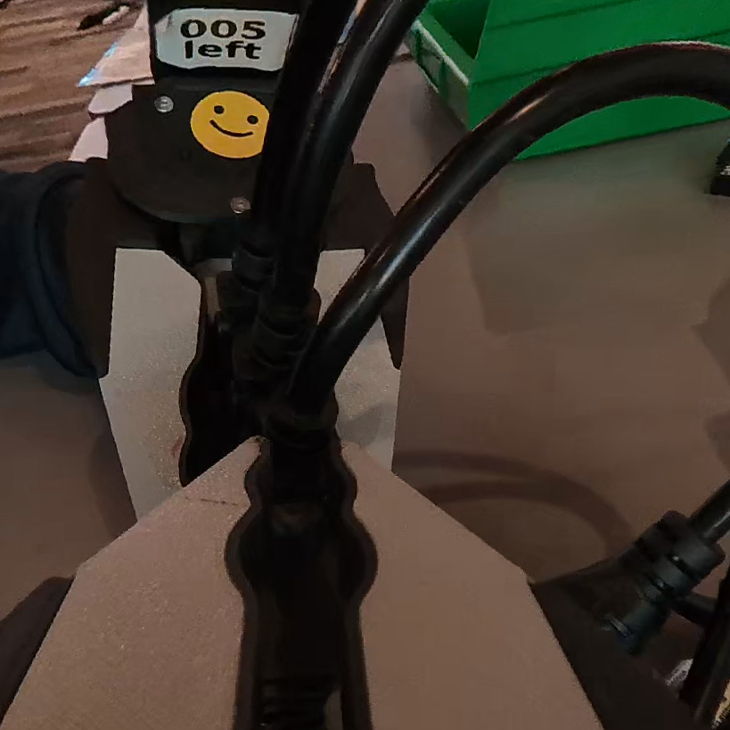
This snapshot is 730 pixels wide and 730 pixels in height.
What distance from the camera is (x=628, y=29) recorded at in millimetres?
452

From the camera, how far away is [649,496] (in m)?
0.26

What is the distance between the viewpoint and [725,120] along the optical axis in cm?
50.0

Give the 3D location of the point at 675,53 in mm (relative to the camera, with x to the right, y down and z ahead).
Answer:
(50, -48, 135)

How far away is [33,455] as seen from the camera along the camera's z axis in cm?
30.9

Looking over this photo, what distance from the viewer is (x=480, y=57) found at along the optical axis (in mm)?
443

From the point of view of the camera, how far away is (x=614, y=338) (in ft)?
1.09

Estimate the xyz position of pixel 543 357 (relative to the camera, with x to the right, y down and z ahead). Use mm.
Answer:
(76, 1, 326)

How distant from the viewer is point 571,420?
29.2 centimetres

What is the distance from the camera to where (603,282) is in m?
0.37
